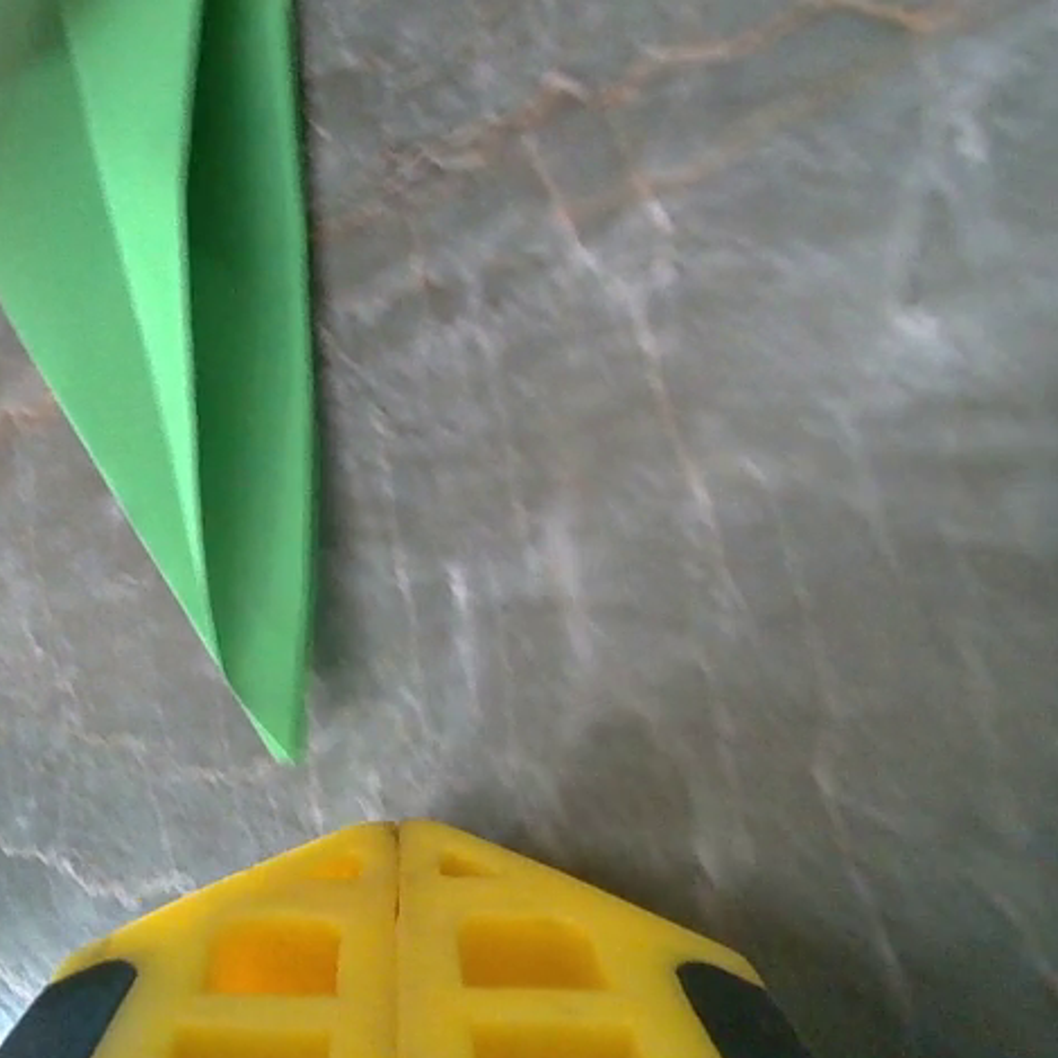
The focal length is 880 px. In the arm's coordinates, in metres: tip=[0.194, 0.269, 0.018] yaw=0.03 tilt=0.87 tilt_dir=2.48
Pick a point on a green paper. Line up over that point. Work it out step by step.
Green paper: at (136, 201)
Going straight down, the gripper lands at: (433, 856)
Error right in the picture: about -0.046 m
Error up in the picture: about 0.084 m
Picture right, in the arm's axes = (cos(yaw), sin(yaw)) = (cos(0.03), sin(0.03)) = (1.000, 0.030)
Picture up, in the arm's axes = (-sin(yaw), cos(yaw)) = (-0.030, 1.000)
Move = error right * picture right + error up * picture up = -0.046 * (1.000, 0.030) + 0.084 * (-0.030, 1.000) = (-0.049, 0.083) m
Target = tip + move = (0.194, 0.269) + (-0.049, 0.083) = (0.145, 0.352) m
Distance to move = sqrt((-0.049)^2 + 0.083^2) = 0.096 m
Lined up to begin with (within 0.02 m)? 0.096 >= 0.02, so no
